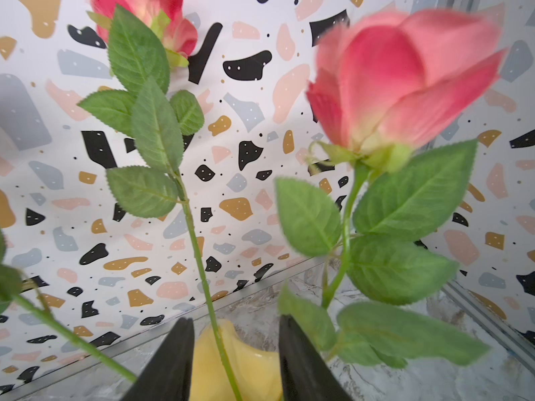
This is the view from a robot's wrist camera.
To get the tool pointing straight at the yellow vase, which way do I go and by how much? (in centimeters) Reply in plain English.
1.5 cm right and 10.5 cm down.

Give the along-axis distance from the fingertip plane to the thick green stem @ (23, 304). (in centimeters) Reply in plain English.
Approximately 4.1 cm.

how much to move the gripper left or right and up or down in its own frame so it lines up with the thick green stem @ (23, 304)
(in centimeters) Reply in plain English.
You'd move 14.2 cm left and 3.8 cm down.

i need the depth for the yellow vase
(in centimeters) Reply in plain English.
18.2 cm.

